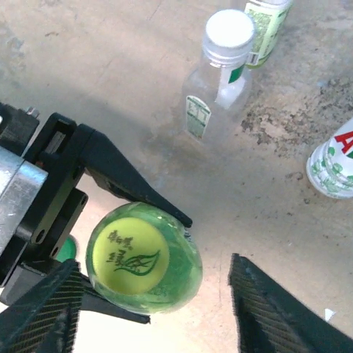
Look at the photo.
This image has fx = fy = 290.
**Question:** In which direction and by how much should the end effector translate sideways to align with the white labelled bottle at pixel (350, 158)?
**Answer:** right 17.7 cm

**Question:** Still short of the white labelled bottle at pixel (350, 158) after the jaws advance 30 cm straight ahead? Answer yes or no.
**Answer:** no

